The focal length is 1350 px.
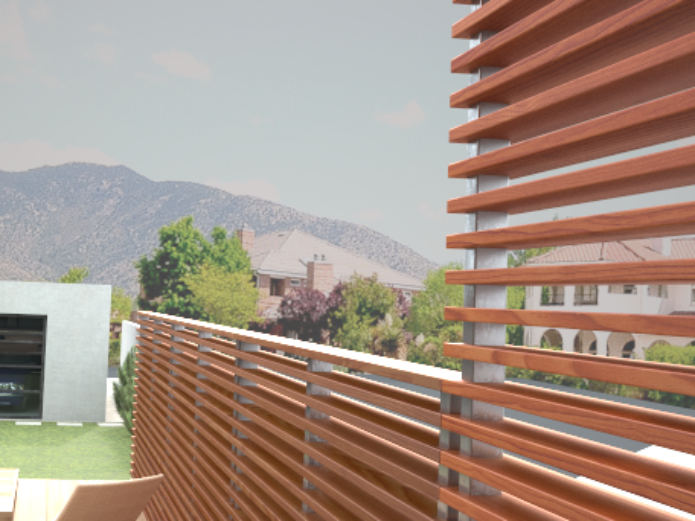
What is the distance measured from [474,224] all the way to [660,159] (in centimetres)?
105

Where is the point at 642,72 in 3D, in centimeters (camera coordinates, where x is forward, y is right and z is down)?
(223, 48, -31)

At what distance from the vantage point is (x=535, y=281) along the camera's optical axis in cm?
267

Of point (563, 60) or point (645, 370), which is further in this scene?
point (563, 60)

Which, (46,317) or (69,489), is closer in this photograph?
(69,489)

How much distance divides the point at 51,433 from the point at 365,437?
21184 mm

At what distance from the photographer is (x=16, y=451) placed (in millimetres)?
21428

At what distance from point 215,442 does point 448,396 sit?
4152 millimetres

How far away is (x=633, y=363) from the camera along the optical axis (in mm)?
2382

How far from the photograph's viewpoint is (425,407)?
11.4 feet

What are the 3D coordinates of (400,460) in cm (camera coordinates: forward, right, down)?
(376, 14, 55)

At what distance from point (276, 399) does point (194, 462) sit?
2.77 metres

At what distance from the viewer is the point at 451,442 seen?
10.9ft

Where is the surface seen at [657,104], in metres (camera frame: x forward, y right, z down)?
(2.16, 0.49, -0.25)

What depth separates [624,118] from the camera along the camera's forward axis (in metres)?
2.29

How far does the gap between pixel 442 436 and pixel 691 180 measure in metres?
1.27

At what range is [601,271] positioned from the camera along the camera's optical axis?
92.9 inches

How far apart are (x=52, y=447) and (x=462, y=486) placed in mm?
19981

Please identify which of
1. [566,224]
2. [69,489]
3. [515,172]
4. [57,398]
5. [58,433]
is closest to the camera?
[566,224]

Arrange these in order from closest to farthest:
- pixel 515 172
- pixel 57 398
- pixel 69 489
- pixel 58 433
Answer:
1. pixel 515 172
2. pixel 69 489
3. pixel 58 433
4. pixel 57 398

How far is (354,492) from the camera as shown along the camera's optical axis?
433 cm

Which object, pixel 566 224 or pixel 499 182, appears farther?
pixel 499 182

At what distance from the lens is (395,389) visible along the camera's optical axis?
415 centimetres
